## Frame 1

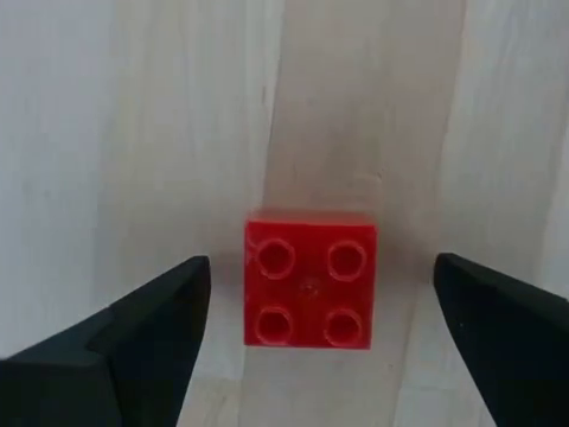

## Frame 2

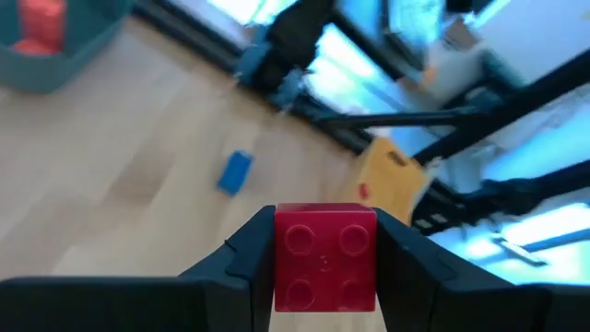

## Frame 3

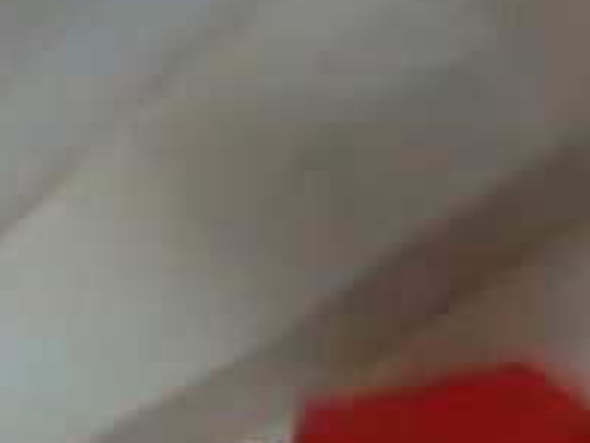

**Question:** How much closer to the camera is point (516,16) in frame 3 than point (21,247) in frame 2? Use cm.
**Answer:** 17.1 centimetres.

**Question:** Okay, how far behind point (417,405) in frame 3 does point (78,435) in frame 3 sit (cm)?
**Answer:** Approximately 2.6 centimetres.

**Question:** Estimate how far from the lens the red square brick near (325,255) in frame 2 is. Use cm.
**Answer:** Approximately 9.2 centimetres.

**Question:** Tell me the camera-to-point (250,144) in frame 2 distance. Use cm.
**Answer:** Approximately 50.3 centimetres.

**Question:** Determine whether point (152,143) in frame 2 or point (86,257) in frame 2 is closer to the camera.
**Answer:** Point (86,257) in frame 2.

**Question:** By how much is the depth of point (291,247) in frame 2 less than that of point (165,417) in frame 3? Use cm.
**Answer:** 4.2 centimetres.

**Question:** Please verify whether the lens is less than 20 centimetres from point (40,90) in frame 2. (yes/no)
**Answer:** No.

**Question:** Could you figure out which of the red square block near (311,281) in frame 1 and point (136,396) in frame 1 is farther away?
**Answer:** The red square block near (311,281) in frame 1.

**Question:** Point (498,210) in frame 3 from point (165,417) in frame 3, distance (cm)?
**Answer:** Approximately 5.4 centimetres.

